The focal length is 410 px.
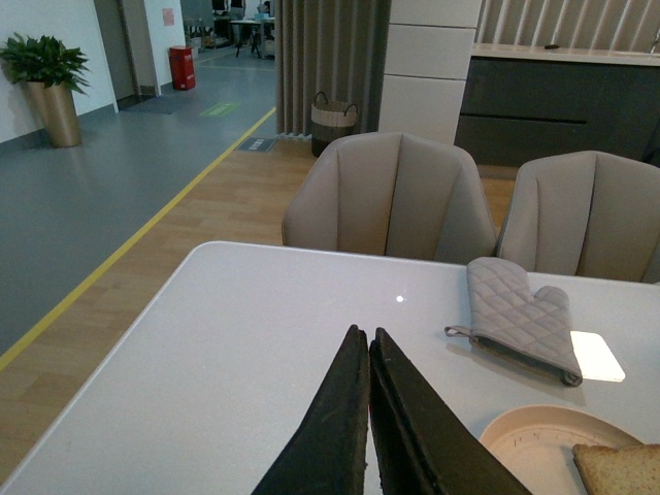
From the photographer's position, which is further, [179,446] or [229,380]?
[229,380]

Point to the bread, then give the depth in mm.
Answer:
(619, 469), 408 mm

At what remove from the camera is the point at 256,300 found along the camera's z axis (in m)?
0.684

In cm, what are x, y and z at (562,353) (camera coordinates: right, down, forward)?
(31.1, 13.3, 54.5)

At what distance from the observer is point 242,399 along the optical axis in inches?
20.06

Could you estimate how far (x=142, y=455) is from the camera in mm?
443

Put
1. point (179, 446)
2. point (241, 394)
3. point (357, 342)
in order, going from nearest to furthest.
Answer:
point (357, 342)
point (179, 446)
point (241, 394)

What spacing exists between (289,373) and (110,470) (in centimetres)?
22.4

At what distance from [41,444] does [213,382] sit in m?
0.192

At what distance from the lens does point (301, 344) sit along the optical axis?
0.597 m

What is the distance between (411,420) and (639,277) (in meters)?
1.077

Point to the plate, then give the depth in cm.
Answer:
[531, 444], 45.3 cm

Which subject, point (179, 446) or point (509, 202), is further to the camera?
point (509, 202)

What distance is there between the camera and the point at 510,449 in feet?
1.466

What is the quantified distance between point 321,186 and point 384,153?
0.525 feet

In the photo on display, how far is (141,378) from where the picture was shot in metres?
0.533

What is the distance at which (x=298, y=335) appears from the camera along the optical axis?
2.009 ft

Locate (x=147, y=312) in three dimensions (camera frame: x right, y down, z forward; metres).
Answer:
(-0.287, 0.094, 0.647)

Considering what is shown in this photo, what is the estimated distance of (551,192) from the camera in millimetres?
871
